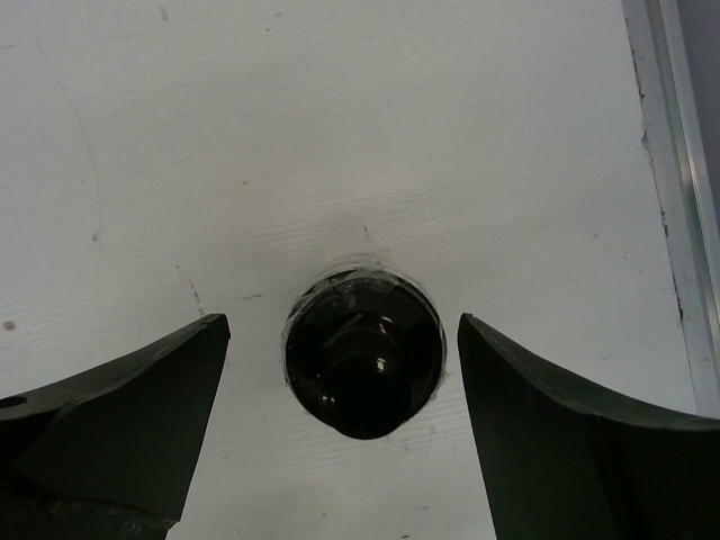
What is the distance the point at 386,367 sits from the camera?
116 millimetres

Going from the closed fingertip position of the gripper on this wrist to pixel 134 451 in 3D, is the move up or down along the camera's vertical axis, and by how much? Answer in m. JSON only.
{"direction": "down", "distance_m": 0.020}

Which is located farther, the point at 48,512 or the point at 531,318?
the point at 531,318

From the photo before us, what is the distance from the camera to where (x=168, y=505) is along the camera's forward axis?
0.347ft

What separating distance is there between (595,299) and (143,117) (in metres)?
0.285

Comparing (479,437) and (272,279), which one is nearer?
(479,437)

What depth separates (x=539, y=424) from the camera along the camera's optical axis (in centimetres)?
8.3

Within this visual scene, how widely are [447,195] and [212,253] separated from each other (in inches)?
5.54

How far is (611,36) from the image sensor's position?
0.251 m

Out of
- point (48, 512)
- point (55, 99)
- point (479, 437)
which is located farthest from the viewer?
point (55, 99)

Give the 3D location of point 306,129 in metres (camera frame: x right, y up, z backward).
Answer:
(-0.031, 0.084, -0.252)

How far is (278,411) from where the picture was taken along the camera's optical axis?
262 mm

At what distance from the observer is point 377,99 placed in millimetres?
251

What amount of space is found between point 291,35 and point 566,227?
0.635 feet

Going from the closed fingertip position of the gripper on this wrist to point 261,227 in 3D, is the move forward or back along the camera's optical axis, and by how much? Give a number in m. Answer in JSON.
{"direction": "forward", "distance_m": 0.106}

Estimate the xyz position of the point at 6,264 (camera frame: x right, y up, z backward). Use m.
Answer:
(-0.207, 0.007, -0.254)

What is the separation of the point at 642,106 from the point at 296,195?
0.707ft

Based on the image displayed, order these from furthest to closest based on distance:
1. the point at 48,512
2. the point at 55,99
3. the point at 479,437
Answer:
1. the point at 55,99
2. the point at 479,437
3. the point at 48,512

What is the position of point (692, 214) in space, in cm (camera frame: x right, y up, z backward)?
(20.8, 3.9, -27.3)

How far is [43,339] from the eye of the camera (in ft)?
0.844

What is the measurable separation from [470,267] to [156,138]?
196mm

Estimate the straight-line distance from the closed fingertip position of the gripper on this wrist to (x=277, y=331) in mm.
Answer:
119

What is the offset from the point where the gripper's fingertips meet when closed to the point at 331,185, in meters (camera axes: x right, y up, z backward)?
(-0.010, 0.069, -0.105)

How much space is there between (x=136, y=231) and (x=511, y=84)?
0.233 m

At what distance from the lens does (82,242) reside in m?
0.254

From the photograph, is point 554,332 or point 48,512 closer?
point 48,512

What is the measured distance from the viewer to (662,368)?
0.264 m
